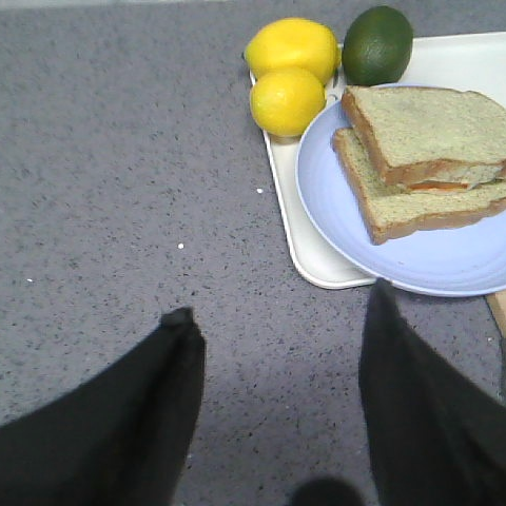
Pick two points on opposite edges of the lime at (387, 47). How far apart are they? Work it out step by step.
Actual size ≈ 6.3 cm
Edges: (344, 42), (411, 50)
Size in the image = √((411 - 344)² + (50 - 42)²) = 67 px
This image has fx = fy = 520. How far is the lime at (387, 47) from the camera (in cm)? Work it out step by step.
Depth = focal length · actual size / size in the image = 520 · 6.3 / 67 = 48.9 cm
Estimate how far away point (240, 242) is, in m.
0.424
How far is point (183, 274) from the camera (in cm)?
40.6
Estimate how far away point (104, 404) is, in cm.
7.7
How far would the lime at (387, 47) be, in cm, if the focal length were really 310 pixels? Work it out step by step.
Depth = focal length · actual size / size in the image = 310 · 6.3 / 67 = 29.1 cm
